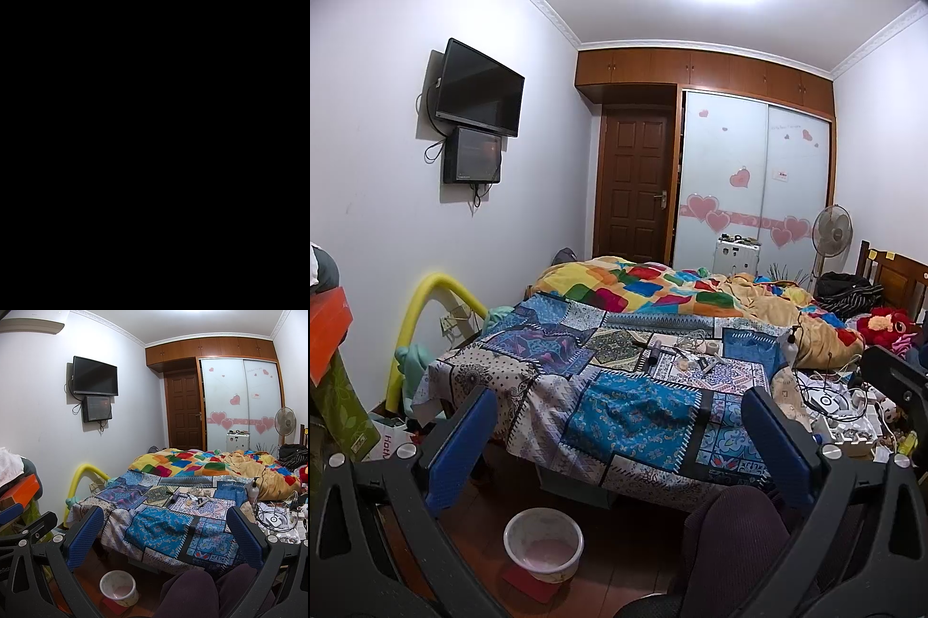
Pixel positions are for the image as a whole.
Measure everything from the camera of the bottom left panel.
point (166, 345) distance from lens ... 2.1 m
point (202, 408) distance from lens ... 2.3 m
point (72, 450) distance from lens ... 1.3 m
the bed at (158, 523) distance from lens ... 0.6 m
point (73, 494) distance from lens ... 1.3 m
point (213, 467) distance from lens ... 0.9 m
